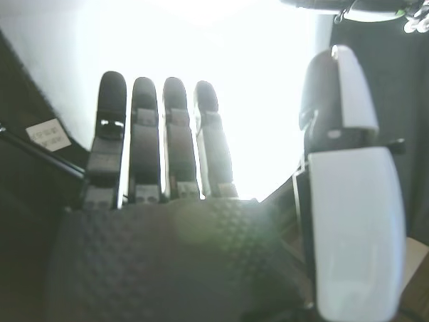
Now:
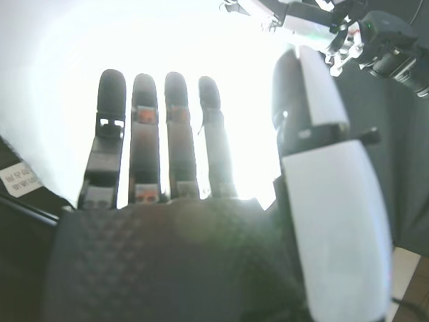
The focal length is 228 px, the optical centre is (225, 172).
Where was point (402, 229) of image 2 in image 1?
[415, 219]
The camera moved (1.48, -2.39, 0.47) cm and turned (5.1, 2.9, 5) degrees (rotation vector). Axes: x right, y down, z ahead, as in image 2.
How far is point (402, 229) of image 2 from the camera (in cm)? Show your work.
Same point in image 1: (415, 219)
Lens distortion: too large to triangulate
Depth ≈ 76.3 cm
